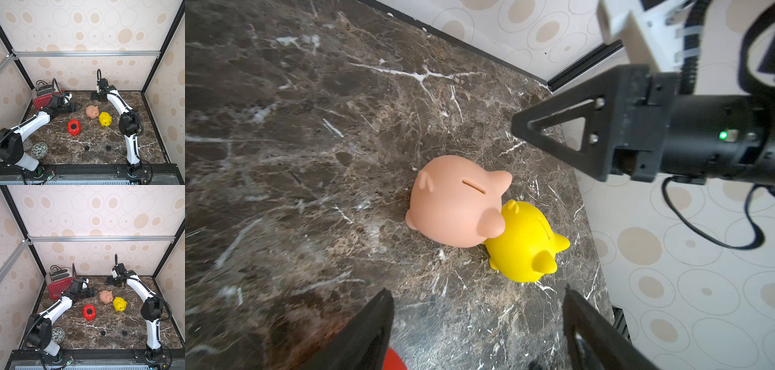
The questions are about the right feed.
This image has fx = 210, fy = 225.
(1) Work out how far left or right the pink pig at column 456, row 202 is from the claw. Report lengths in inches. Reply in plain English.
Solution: The horizontal offset in the image from the tool tip to the pink pig at column 456, row 202 is 0.8 in to the left.
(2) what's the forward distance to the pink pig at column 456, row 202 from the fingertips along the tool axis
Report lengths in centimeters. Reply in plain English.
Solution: The axial distance from the jaws to the pink pig at column 456, row 202 is 12.4 cm.
